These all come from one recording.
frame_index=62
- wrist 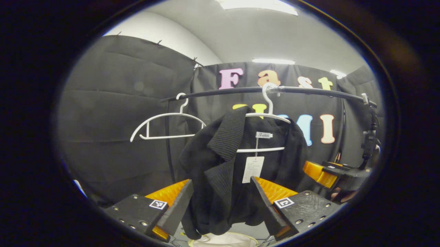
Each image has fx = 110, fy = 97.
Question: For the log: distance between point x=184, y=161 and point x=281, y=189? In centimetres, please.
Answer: Measured point to point, point x=184, y=161 and point x=281, y=189 are 17.6 cm apart.

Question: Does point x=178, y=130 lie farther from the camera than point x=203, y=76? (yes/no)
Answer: no

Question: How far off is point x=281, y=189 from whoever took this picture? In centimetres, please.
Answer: Along the camera's viewing axis, point x=281, y=189 is 9.3 cm out.

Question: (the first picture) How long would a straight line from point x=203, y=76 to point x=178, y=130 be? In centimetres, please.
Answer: distance from point x=203, y=76 to point x=178, y=130 is roughly 80.3 cm

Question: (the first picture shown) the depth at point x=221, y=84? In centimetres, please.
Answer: The distance from the camera to point x=221, y=84 comes out to 117.1 cm.

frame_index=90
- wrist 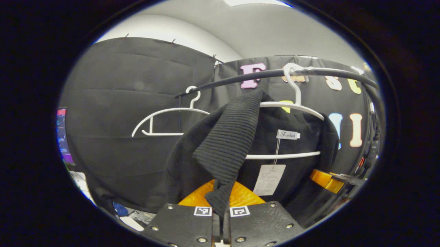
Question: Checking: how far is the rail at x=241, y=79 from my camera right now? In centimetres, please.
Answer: The distance from the camera to the rail at x=241, y=79 comes out to 23.5 cm.

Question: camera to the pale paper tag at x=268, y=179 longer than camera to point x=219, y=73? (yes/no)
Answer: no

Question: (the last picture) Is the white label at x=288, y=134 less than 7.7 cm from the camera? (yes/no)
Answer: no

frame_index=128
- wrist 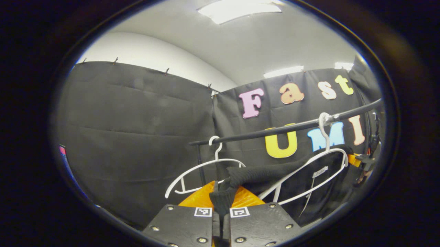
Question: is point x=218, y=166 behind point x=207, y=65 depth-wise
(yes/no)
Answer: no

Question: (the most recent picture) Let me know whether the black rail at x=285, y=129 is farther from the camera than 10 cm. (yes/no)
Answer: yes

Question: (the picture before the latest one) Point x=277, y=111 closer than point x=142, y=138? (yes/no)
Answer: yes

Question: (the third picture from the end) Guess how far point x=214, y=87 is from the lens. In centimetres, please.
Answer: The z-distance from the camera to point x=214, y=87 is 118.8 cm.

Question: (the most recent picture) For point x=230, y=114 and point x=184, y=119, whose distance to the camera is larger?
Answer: Between point x=230, y=114 and point x=184, y=119, the object deeper in the scene is point x=230, y=114.

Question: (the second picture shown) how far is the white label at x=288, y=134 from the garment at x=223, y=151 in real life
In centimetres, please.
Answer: The distance of the garment at x=223, y=151 from the white label at x=288, y=134 is about 14.1 cm.

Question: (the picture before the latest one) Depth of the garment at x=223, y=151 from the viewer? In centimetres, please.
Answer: Measured from the camera, the garment at x=223, y=151 is 9.2 cm away.

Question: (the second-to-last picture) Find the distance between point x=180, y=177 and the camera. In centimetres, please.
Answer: In camera coordinates, point x=180, y=177 has a depth of 14.4 cm.

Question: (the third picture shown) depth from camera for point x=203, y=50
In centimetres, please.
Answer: Seen from the camera, point x=203, y=50 lies at a depth of 182.2 cm.

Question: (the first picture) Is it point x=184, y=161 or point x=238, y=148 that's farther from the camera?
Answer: Between point x=184, y=161 and point x=238, y=148, the object deeper in the scene is point x=184, y=161.

